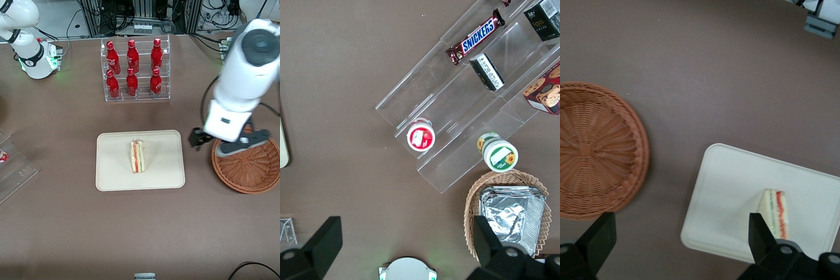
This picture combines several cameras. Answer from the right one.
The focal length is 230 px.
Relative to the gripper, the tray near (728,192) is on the right.
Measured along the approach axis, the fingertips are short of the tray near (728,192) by 0.368 metres.
